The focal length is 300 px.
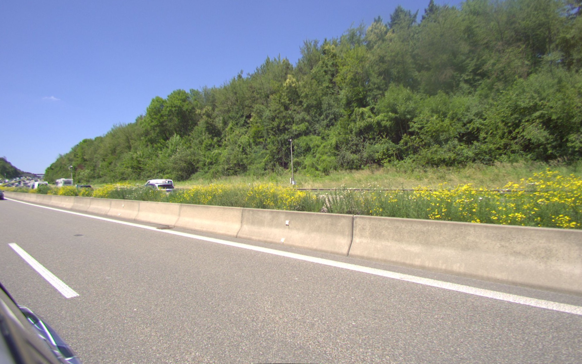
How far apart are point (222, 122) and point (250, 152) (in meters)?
18.9

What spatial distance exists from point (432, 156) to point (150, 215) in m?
25.0

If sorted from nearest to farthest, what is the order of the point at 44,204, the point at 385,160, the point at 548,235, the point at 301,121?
the point at 548,235, the point at 44,204, the point at 385,160, the point at 301,121

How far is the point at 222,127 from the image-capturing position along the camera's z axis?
67657 mm

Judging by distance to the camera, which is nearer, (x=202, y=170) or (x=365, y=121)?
(x=365, y=121)

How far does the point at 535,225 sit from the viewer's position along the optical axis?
16.2 ft

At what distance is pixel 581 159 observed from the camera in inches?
906

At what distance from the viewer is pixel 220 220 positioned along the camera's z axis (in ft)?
29.9

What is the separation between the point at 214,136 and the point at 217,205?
58397 mm

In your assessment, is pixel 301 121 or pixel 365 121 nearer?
pixel 365 121

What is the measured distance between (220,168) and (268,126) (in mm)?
11657

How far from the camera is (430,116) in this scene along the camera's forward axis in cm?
3018

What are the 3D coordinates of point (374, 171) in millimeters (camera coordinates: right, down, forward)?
(9587, -962, 33069)

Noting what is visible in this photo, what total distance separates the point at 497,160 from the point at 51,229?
1207 inches

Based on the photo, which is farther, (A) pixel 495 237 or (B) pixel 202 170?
(B) pixel 202 170

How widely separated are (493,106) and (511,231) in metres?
29.4

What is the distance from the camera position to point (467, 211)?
18.5ft

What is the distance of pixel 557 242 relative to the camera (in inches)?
163

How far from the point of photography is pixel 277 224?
7.49 m

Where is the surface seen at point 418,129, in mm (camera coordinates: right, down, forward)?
(13878, -5288, 31819)

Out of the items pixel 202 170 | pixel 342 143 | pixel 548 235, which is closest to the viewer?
pixel 548 235

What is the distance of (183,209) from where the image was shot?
10625 millimetres

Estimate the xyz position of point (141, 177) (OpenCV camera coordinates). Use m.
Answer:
(-38.25, -0.82, 79.53)
